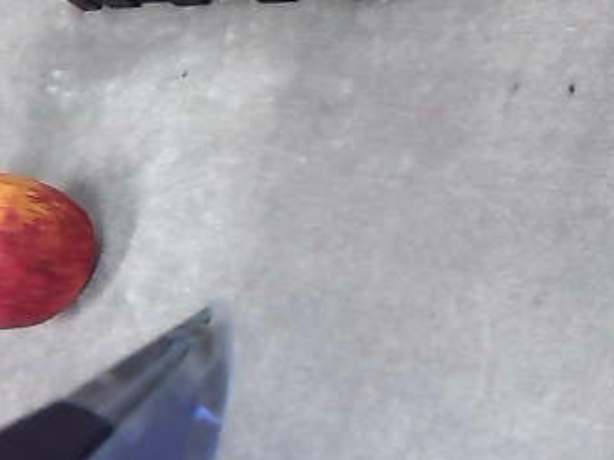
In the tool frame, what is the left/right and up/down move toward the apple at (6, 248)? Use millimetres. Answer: 185 to the left, 98 down
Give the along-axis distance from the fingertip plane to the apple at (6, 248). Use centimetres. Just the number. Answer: 21.8
